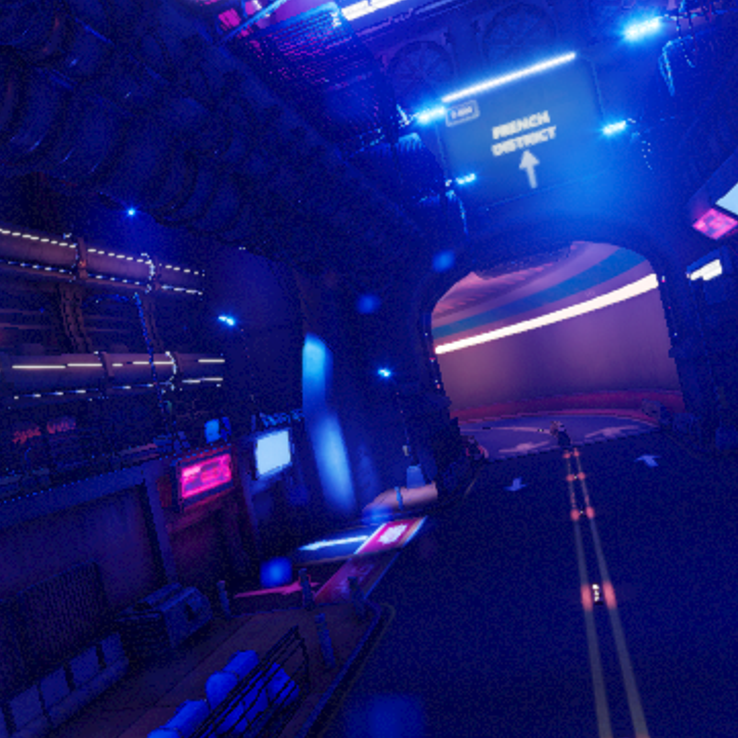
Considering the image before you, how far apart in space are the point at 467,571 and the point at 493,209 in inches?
804

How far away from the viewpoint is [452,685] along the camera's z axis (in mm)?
11416

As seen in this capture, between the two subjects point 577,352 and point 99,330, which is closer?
point 99,330

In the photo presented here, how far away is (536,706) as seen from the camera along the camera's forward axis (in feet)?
33.2

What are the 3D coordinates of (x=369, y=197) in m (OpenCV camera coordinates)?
(0.01, -5.94, 23.11)

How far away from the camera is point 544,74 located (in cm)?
3137

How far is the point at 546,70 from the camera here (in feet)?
103

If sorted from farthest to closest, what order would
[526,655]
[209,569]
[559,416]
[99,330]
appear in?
[559,416] → [99,330] → [209,569] → [526,655]

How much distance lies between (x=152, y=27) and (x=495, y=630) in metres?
13.1

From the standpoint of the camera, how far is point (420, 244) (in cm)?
3277

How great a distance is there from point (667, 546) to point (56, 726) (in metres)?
14.4

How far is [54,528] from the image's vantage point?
14992mm

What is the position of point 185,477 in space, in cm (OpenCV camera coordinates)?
(-551, 330, 1955)

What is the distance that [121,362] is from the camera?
26725 millimetres

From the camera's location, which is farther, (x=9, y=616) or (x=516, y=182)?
(x=516, y=182)

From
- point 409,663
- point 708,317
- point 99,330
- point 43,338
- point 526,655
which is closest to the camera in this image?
point 526,655

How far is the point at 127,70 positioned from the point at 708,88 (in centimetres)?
1914

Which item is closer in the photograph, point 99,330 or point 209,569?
point 209,569

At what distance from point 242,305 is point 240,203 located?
17881 millimetres

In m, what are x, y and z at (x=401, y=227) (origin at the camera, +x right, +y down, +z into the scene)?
(1.51, -6.36, 30.11)

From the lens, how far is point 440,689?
11.4m

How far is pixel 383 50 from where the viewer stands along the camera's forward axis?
120 ft

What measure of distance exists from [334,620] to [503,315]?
162ft
